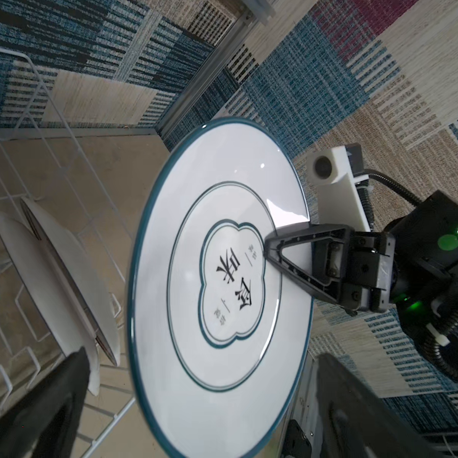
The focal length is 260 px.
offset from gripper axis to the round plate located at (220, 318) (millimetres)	right by 13; down by 37
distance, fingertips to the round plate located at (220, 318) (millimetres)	71
